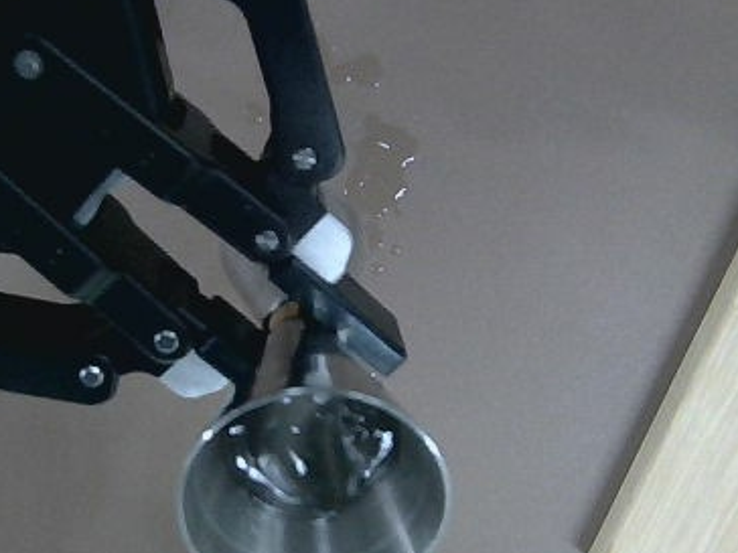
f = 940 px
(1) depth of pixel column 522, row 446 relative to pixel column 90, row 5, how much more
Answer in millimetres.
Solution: Approximately 256 millimeters
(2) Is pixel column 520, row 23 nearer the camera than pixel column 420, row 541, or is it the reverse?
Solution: Pixel column 420, row 541
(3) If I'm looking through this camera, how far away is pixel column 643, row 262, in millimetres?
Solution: Approximately 404 millimeters
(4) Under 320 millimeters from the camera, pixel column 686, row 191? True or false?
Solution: False
